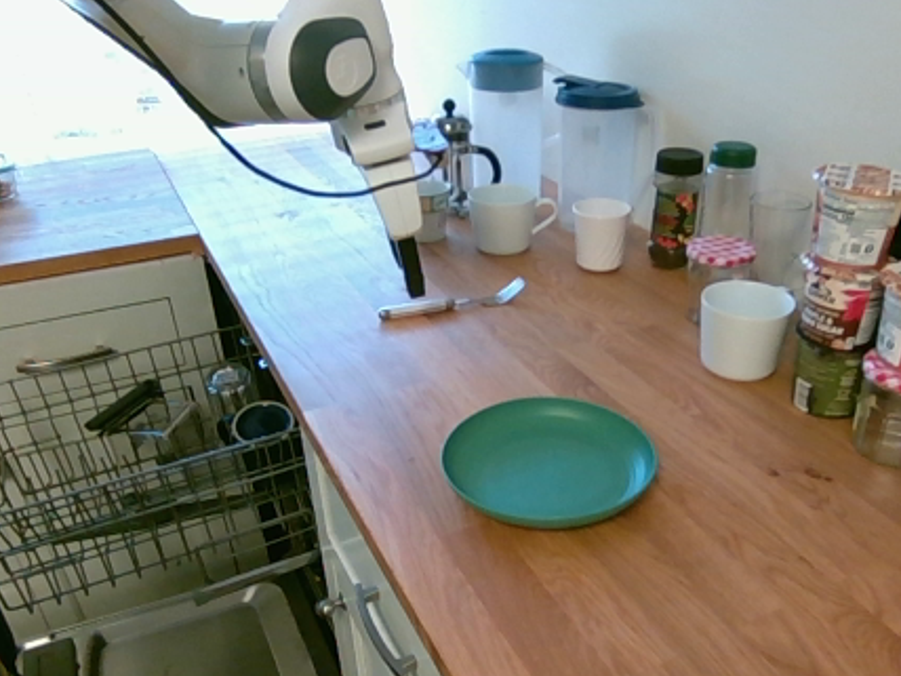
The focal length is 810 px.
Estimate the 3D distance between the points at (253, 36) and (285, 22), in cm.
3.3
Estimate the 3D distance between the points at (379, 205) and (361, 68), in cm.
12.9
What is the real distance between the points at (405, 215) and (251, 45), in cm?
20.6
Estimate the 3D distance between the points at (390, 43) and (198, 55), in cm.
18.4
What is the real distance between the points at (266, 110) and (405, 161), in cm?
13.9
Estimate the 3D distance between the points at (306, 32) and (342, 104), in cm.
6.6
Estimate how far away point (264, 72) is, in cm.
72.5
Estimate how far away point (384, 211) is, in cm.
83.0
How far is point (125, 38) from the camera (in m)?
0.686
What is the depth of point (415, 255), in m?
0.911
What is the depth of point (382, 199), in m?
0.823
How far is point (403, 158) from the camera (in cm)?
82.3
